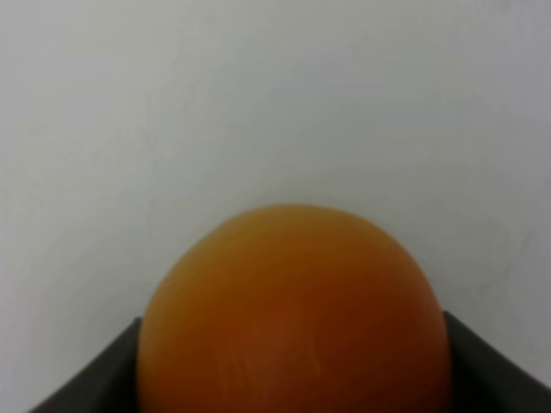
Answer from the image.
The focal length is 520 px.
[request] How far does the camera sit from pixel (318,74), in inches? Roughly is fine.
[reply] 5
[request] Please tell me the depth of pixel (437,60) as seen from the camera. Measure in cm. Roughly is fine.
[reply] 12
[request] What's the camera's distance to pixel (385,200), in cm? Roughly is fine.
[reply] 13
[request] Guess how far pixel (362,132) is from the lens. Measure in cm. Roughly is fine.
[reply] 12
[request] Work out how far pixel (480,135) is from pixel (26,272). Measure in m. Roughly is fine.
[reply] 0.11
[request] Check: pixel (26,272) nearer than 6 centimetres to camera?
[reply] no
